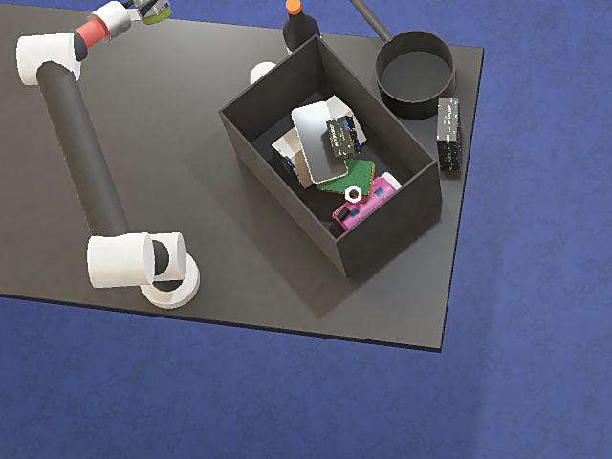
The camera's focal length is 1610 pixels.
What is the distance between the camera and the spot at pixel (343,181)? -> 10.8 ft, roughly.
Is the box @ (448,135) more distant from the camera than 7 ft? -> Yes
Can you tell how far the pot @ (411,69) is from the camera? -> Maybe 11.5 ft.
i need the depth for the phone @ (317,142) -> That's 10.8 ft.
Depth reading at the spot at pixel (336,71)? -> Looks like 11.1 ft.
